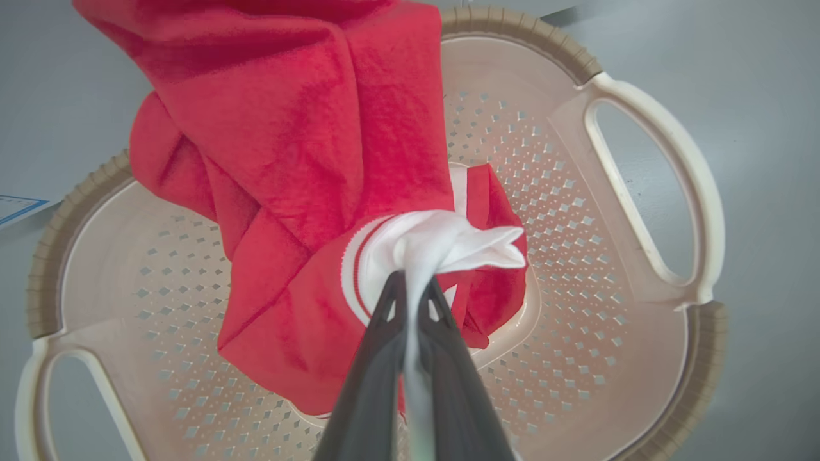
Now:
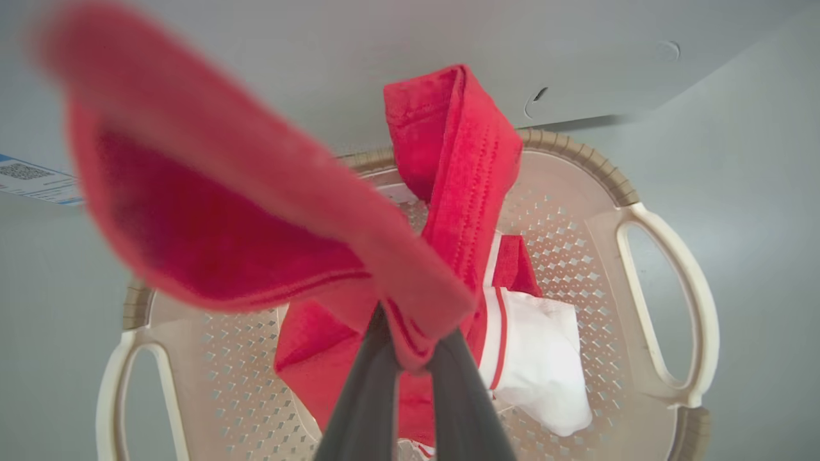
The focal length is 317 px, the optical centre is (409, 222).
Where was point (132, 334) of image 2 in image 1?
[44, 342]
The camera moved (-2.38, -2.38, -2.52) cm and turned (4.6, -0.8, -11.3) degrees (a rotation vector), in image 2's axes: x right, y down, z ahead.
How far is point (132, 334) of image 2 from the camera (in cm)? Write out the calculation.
Same point in image 1: (44, 342)
Lens distortion: too large to triangulate
Depth by eye ≈ 13.7 cm
